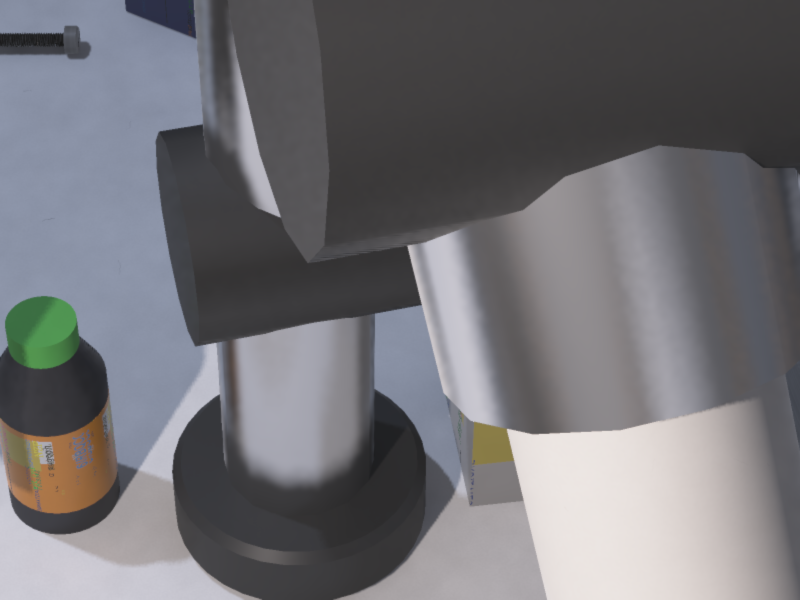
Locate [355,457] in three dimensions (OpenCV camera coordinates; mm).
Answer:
(-19, 67, 992)

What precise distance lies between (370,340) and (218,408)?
0.378ft

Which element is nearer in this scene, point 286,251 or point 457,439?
point 286,251

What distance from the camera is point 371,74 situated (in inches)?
12.79

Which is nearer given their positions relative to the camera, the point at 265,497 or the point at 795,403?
the point at 265,497

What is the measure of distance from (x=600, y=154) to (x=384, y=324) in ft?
2.579

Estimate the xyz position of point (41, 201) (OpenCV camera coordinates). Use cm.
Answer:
(-18.3, -5.0, 118.9)

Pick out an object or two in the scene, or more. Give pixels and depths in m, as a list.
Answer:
- bolt (45, 40): 1.265 m

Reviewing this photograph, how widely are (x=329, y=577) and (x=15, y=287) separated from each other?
25.1 cm

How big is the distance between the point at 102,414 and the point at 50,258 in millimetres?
178

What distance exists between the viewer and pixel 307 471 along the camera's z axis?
3.217 ft

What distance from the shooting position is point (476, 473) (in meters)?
1.034

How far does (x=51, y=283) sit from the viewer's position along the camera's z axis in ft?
3.764

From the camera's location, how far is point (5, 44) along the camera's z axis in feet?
4.153

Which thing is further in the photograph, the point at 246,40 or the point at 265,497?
the point at 265,497

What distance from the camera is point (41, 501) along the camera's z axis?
1021 millimetres

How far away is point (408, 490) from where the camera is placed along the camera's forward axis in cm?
101.2

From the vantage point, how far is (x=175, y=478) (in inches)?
40.11
